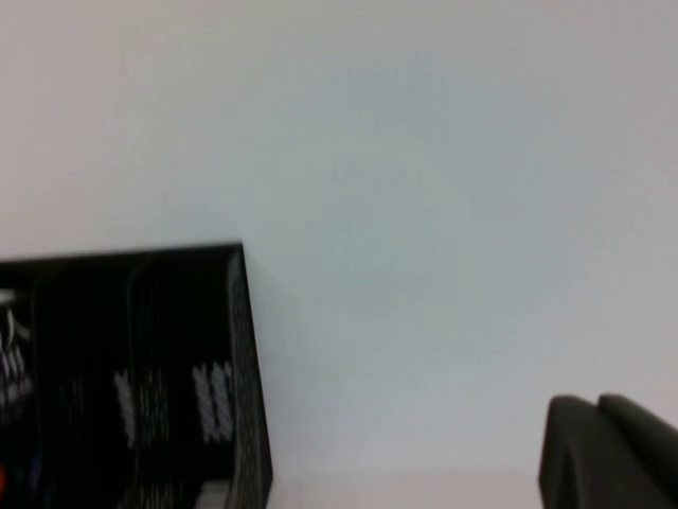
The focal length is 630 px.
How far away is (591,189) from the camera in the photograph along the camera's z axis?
595 millimetres

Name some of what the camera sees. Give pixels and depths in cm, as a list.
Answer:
- stand (160, 371): 61.4 cm

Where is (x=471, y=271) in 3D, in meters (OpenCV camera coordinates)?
(0.138, 0.010, 0.620)

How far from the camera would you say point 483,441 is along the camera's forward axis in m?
0.674

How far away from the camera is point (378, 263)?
0.619 metres

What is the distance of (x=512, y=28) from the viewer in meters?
0.559

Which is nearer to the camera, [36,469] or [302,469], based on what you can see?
[36,469]

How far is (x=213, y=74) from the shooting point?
57.4 centimetres

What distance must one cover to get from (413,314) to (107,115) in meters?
0.345

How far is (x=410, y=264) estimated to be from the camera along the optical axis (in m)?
0.619

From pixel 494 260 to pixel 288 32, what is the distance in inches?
11.19

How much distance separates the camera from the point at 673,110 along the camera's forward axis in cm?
57.5

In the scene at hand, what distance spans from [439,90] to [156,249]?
1.000 feet

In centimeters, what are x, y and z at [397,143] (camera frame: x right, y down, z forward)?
(6.2, -10.9, 58.6)

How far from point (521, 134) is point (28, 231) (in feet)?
1.550

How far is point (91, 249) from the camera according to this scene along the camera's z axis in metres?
0.619
